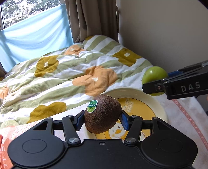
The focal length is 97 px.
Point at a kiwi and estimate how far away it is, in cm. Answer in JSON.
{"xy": [102, 115], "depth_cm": 11.7}
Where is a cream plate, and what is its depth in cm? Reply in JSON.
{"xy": [135, 93], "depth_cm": 26.3}
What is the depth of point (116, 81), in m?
0.602
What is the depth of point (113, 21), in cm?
103.0
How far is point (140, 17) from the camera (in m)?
0.726
